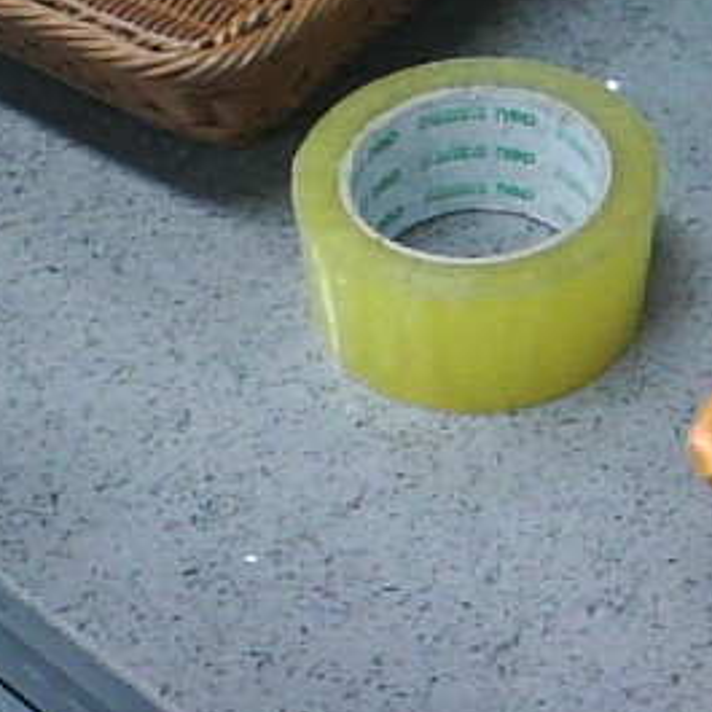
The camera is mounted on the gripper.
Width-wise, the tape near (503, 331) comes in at 10 cm.
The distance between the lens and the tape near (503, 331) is 38 cm.
